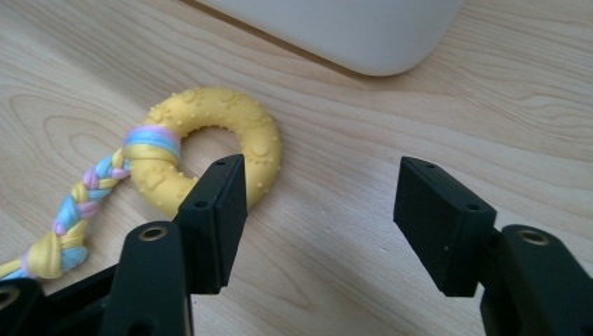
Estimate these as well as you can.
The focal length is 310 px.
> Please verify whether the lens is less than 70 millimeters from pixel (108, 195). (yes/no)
no
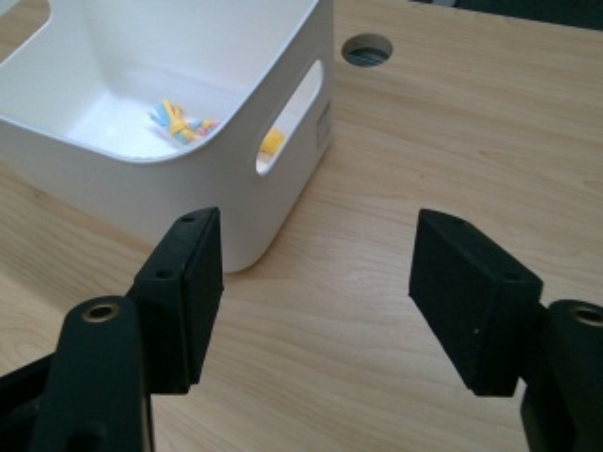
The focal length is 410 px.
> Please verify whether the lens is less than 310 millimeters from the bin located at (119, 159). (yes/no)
yes
